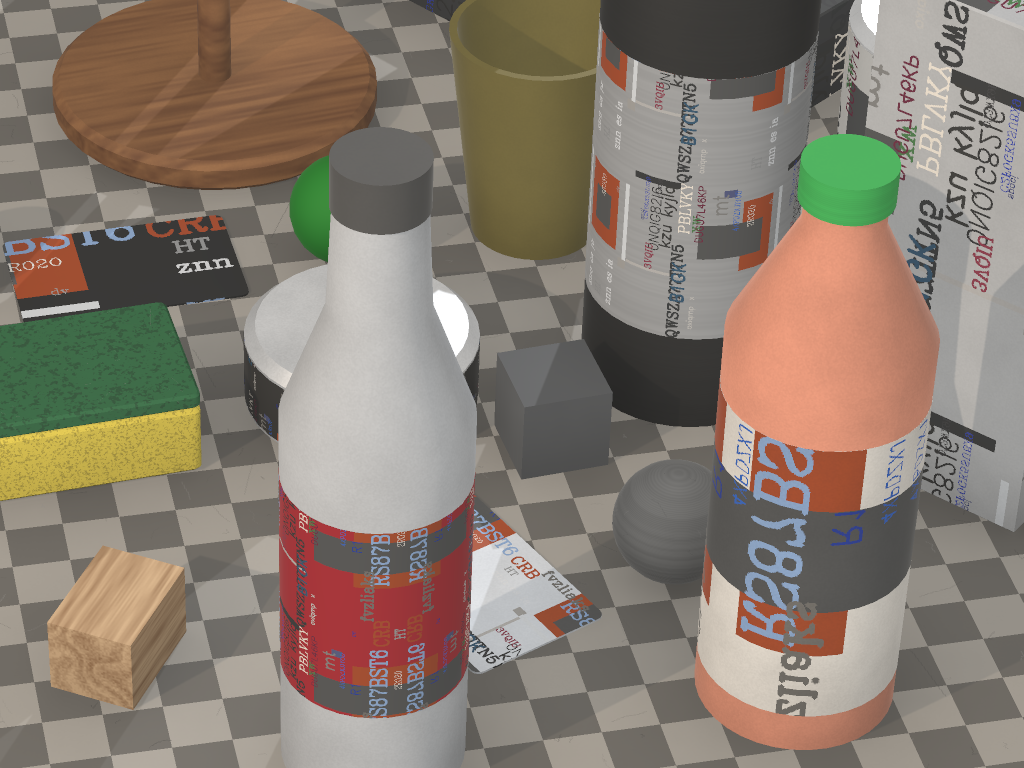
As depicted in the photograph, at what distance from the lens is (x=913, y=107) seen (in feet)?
3.95

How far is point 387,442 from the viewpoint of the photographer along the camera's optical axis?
3.490 ft

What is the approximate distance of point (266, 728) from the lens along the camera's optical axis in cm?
117.9

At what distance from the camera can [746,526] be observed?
1.13 meters

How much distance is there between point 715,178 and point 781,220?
0.128 ft

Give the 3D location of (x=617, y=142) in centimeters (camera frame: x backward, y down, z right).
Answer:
(-125.5, -8.4, 3.7)

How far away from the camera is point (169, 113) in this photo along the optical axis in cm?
143.9

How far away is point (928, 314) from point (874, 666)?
127 millimetres

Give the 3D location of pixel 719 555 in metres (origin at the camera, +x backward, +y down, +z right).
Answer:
(-1.154, 0.055, 0.066)

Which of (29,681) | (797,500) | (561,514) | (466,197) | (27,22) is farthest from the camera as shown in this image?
(27,22)

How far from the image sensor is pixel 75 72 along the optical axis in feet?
4.79

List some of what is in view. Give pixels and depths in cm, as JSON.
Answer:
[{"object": "cup", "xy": [527, 120], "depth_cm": 134.3}, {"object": "block", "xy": [117, 627], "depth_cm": 117.4}]

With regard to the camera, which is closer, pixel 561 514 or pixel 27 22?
pixel 561 514

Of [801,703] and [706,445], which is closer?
[801,703]

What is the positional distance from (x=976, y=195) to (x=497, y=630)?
21.7 centimetres

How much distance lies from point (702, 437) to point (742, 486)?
0.595 feet

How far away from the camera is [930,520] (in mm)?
1275

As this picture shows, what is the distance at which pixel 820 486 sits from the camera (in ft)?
3.65
